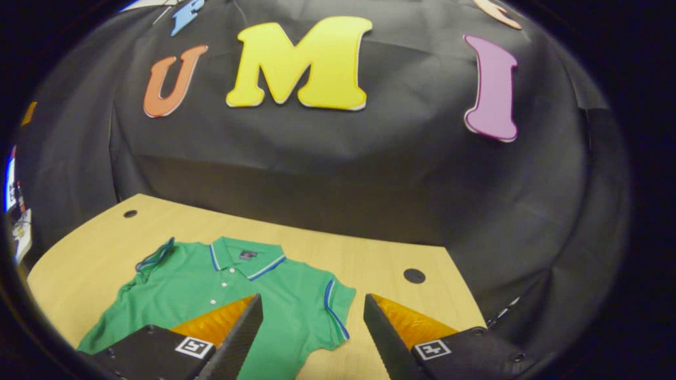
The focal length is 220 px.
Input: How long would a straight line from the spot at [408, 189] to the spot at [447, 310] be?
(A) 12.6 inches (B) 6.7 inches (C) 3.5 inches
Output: A
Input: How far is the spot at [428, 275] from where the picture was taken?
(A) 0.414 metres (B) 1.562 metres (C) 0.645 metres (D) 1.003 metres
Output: A
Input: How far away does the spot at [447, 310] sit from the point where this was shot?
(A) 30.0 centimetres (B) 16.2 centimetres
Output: A
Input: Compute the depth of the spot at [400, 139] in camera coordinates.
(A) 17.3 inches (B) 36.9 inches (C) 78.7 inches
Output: A
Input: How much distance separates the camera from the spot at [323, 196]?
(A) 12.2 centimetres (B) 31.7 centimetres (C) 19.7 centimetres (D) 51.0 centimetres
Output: D
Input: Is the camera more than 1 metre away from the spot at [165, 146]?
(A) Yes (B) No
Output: B
